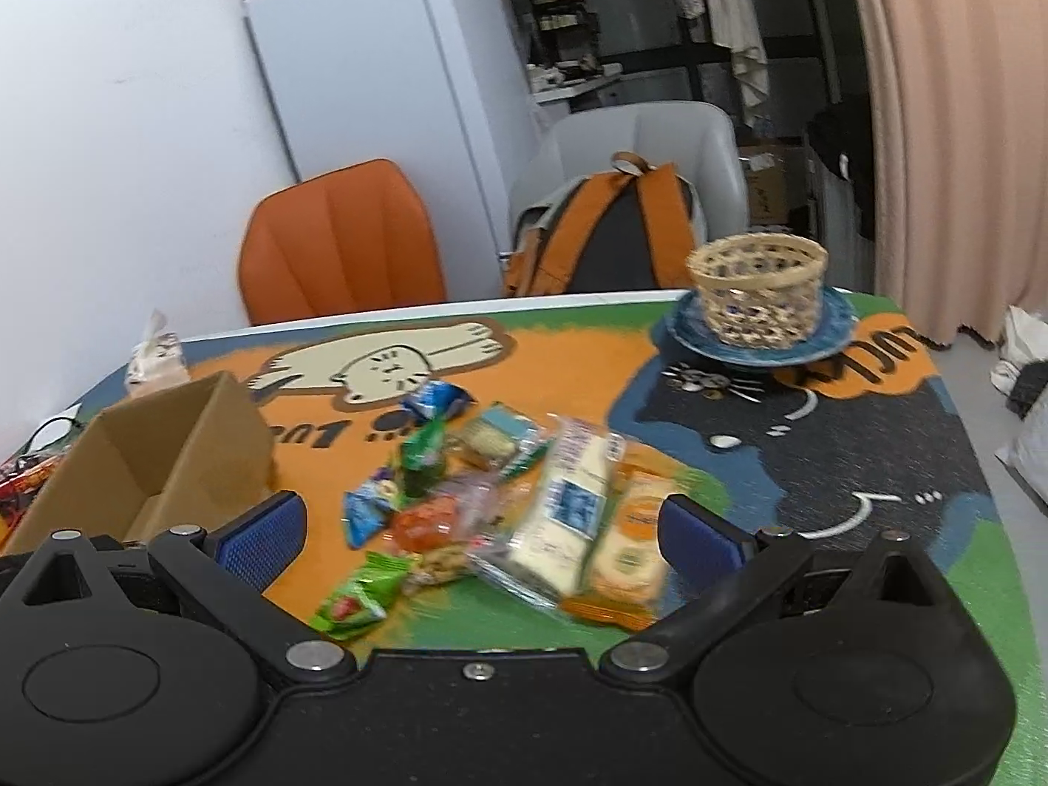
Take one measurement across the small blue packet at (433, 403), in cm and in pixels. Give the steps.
Real span ≈ 4.5 cm
Endpoints: (414, 417), (459, 386)
Span in the image = √((459 − 414)² + (417 − 386)²) = 55 px
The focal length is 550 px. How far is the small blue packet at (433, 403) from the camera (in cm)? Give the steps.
Depth = focal length × real span ÷ span in the image = 550 × 4.5 ÷ 55 = 45.0 cm
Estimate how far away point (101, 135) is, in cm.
83.8
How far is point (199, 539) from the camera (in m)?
0.09
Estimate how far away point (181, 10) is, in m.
0.96
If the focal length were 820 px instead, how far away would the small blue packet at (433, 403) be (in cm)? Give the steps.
Depth = focal length × real span ÷ span in the image = 820 × 4.5 ÷ 55 = 67.1 cm
